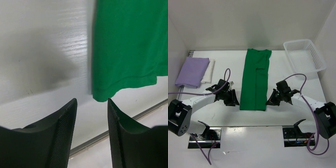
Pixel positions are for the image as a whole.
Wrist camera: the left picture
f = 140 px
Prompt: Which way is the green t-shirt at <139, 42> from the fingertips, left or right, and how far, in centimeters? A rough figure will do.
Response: Right: 6 centimeters

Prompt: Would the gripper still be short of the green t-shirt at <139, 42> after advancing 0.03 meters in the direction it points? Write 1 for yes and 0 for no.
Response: 1

